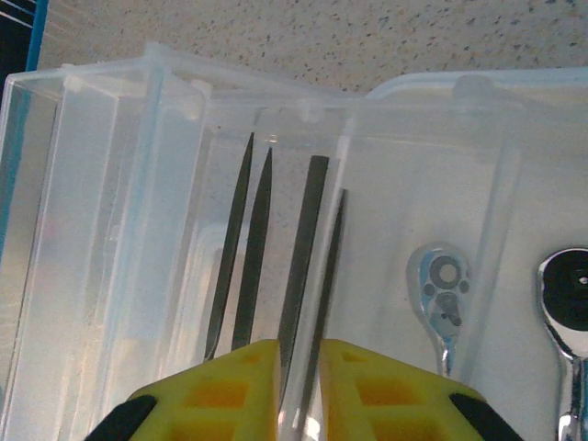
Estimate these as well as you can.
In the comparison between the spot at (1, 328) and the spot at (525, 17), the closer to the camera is the spot at (525, 17).
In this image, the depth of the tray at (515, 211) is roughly 156 millimeters.
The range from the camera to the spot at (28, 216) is 470 millimeters.
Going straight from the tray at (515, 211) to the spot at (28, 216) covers 549 millimeters.
